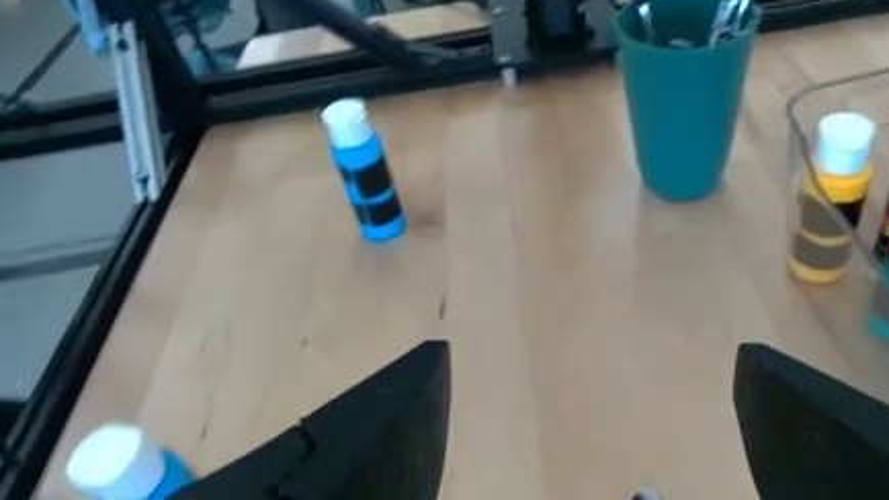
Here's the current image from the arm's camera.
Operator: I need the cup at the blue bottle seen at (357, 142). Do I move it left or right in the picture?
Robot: left
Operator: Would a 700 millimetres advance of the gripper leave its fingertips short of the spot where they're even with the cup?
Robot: no
